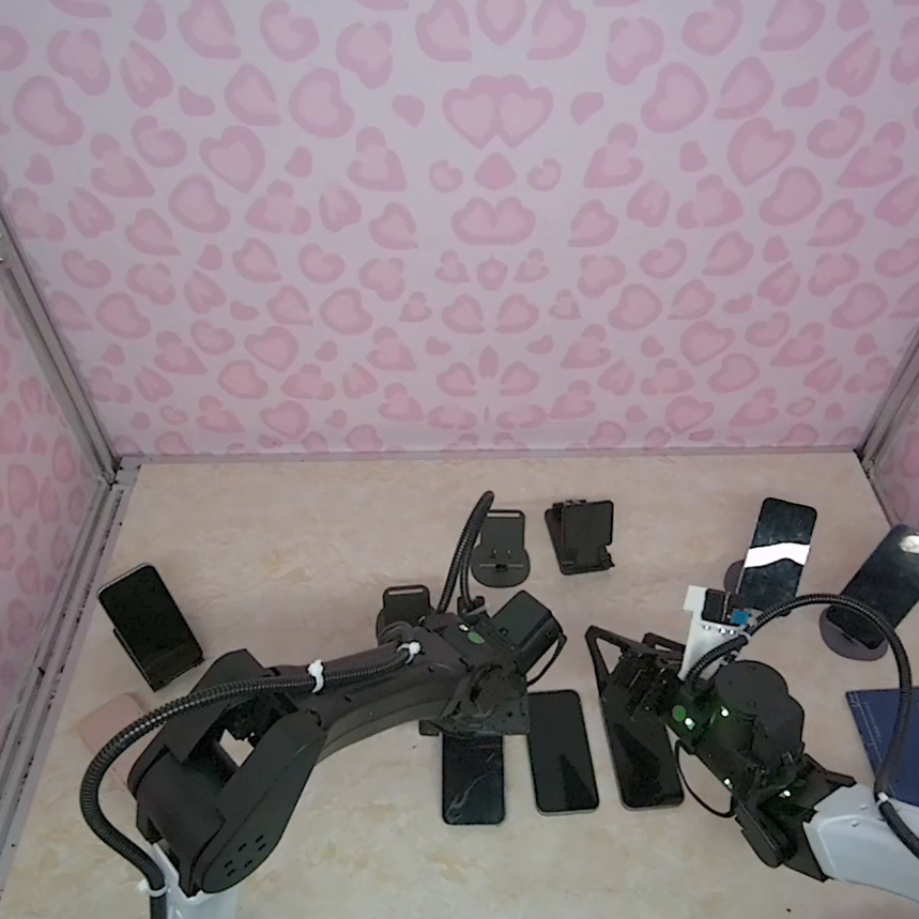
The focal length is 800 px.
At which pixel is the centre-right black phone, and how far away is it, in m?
(561, 746), 0.929 m
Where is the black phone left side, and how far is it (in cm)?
(148, 627), 92.3 cm
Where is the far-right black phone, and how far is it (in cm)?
(895, 576), 94.2 cm
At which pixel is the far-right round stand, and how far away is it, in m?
(842, 642), 1.026 m
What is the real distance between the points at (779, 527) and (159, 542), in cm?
83.7
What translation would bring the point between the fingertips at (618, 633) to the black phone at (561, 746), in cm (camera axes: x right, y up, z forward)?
-5.1, -14.0, 7.3
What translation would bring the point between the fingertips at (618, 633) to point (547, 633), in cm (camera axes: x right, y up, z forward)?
-8.8, 1.3, -9.5
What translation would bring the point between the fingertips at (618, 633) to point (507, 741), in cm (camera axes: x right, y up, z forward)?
-11.4, -13.3, 6.3
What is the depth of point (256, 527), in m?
1.145
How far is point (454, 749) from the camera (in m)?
0.894
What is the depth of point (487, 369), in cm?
115.0
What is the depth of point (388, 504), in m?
1.177
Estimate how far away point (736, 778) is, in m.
0.692
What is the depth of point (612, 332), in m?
1.103
